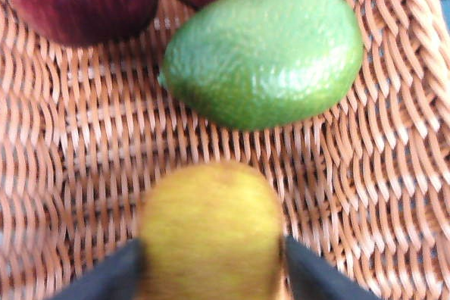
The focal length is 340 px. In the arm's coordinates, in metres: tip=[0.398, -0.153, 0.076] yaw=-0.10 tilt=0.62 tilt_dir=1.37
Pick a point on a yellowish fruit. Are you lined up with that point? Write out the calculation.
Yellowish fruit: pixel (211, 246)
Where the gripper would land if lowered vertically: (216, 245)
Offset right in the image ≈ -0.002 m
Offset up in the image ≈ 0.000 m
Image right, in the arm's axes = (cos(yaw), sin(yaw)) = (cos(-0.10), sin(-0.10)) = (0.995, -0.100)
Image up, in the arm's axes = (-sin(yaw), cos(yaw)) = (0.100, 0.995)
Move = offset right × image right + offset up × image up = -0.002 × (0.995, -0.100) + 0.000 × (0.100, 0.995) = (-0.002, 0.000) m
Goal = tip + move = (0.398, -0.153) + (-0.002, 0.000) = (0.396, -0.153) m
Distance to move = √((-0.002)² + 0.000²) = 0.002 m
Lined up (within 0.02 m)? 0.002 < 0.02, so yes
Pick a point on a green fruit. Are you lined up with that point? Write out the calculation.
Green fruit: pixel (264, 53)
Where the gripper would land if lowered vertically: (216, 245)
Offset right in the image ≈ 0.018 m
Offset up in the image ≈ 0.069 m
Image right, in the arm's axes = (cos(yaw), sin(yaw)) = (cos(-0.10), sin(-0.10)) = (0.995, -0.100)
Image up, in the arm's axes = (-sin(yaw), cos(yaw)) = (0.100, 0.995)
Move = offset right × image right + offset up × image up = 0.018 × (0.995, -0.100) + 0.069 × (0.100, 0.995) = (0.025, 0.067) m
Goal = tip + move = (0.398, -0.153) + (0.025, 0.067) = (0.423, -0.086) m
Distance to move = √(0.025² + 0.067²) = 0.072 m
Lined up (within 0.02 m)? 0.072 ≥ 0.02, so no
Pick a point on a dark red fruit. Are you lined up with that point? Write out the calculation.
Dark red fruit: pixel (79, 7)
Where the gripper would land if lowered vertically: (216, 245)
Offset right in the image ≈ -0.052 m
Offset up in the image ≈ 0.090 m
Image right, in the arm's axes = (cos(yaw), sin(yaw)) = (cos(-0.10), sin(-0.10)) = (0.995, -0.100)
Image up, in the arm's axes = (-sin(yaw), cos(yaw)) = (0.100, 0.995)
Move = offset right × image right + offset up × image up = -0.052 × (0.995, -0.100) + 0.090 × (0.100, 0.995) = (-0.043, 0.095) m
Goal = tip + move = (0.398, -0.153) + (-0.043, 0.095) = (0.355, -0.058) m
Distance to move = √((-0.043)² + 0.095²) = 0.104 m
Lined up (within 0.02 m)? 0.104 ≥ 0.02, so no
